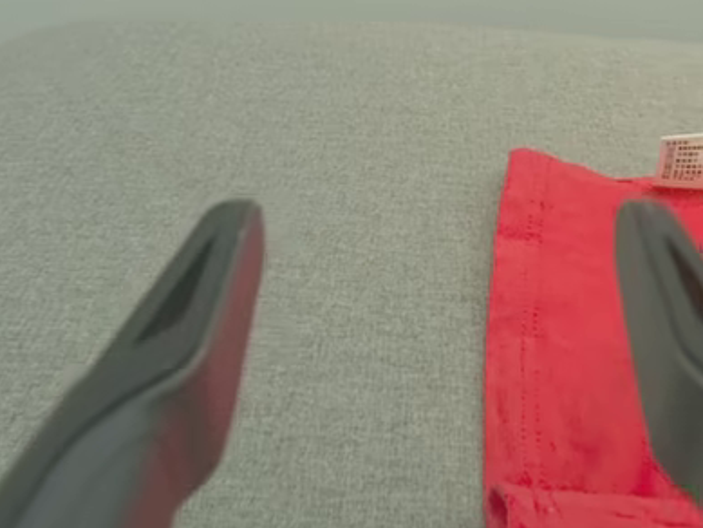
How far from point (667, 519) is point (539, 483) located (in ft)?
0.131

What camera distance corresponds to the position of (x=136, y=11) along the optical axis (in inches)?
33.71

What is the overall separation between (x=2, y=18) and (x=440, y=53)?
56.5 cm

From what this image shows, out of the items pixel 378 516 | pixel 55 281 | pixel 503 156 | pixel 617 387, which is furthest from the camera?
pixel 503 156

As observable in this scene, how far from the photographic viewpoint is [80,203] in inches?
14.27

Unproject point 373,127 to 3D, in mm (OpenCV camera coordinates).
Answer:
(10, -63, 405)

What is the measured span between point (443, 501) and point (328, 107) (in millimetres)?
223

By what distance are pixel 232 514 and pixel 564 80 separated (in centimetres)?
30.0

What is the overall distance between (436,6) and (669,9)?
0.221 metres

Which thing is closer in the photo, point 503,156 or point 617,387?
point 617,387

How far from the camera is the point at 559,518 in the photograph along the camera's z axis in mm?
225

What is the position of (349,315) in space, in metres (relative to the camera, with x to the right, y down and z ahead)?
(0.000, 0.017, 0.305)

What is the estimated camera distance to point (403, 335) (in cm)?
29.9

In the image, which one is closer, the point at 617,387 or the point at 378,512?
the point at 378,512

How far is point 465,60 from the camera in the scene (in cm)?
47.5

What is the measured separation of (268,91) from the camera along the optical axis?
0.440 metres

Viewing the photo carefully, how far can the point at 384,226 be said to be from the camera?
1.128 feet

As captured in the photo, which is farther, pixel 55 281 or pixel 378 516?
pixel 55 281

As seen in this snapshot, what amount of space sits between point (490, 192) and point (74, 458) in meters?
0.302

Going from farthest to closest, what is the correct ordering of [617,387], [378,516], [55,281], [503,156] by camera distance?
1. [503,156]
2. [55,281]
3. [617,387]
4. [378,516]

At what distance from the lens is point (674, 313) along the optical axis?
8.6cm

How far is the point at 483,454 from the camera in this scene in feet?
0.860

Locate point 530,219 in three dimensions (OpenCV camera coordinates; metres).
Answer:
(0.069, -0.017, 0.336)
